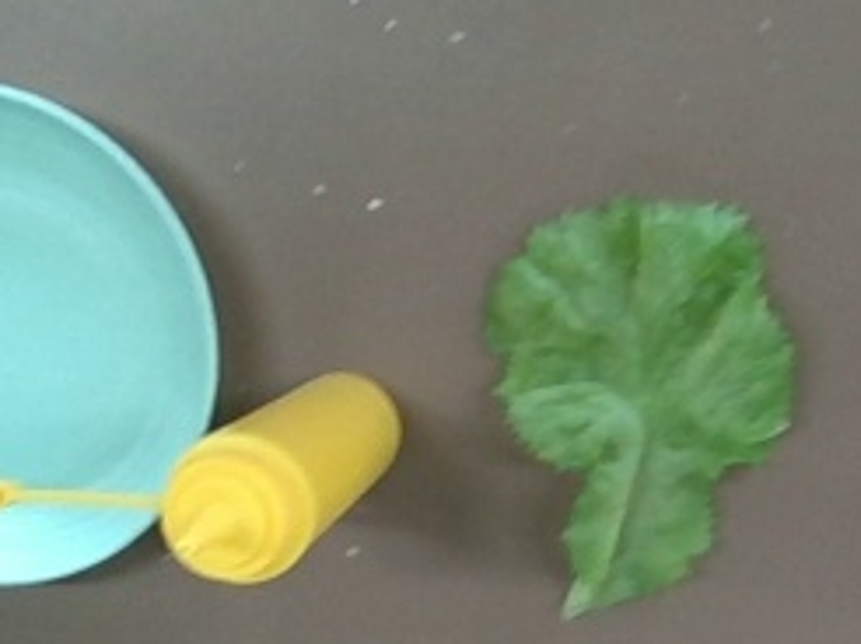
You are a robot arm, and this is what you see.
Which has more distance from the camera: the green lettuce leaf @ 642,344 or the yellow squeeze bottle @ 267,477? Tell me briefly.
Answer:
The green lettuce leaf is farther.
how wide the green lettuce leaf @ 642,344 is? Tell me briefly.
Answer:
About 11.1 cm.
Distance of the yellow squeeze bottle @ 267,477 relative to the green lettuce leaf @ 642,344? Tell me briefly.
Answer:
That's roughly 17.4 cm.
